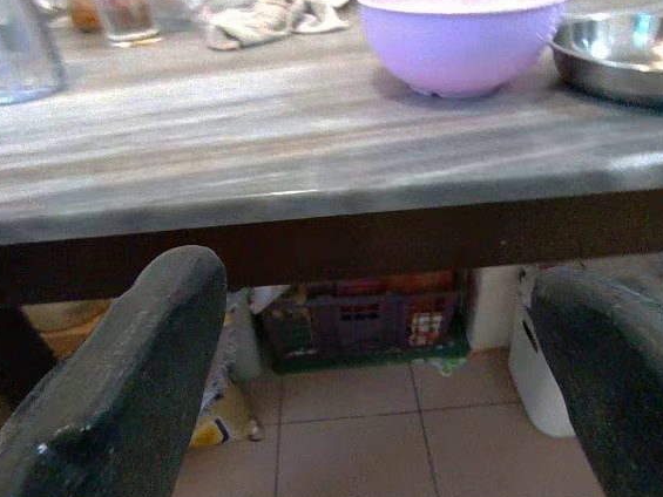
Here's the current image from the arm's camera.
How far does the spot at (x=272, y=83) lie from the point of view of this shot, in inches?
15.4 inches.
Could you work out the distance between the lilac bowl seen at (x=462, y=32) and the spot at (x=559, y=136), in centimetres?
8.3 centimetres.
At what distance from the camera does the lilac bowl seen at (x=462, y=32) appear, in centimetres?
27.3 centimetres.
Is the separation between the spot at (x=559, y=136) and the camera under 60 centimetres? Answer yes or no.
Yes.
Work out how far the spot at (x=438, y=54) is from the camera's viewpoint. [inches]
11.4 inches.
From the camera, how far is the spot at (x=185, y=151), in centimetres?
29.7 centimetres.
